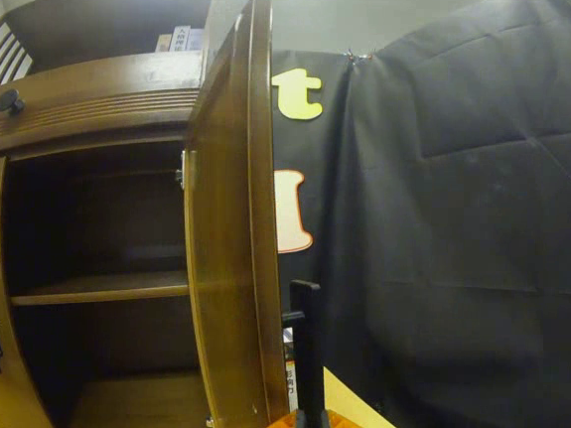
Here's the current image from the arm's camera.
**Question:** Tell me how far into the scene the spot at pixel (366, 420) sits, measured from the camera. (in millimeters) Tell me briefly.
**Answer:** In camera coordinates, the spot at pixel (366, 420) has a depth of 492 millimetres.

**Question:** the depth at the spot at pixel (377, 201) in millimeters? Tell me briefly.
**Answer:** Along the camera's viewing axis, the spot at pixel (377, 201) is 930 millimetres out.

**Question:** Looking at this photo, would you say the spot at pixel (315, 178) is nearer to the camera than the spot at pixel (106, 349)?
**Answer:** Nope

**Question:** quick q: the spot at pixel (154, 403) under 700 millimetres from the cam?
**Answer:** Yep

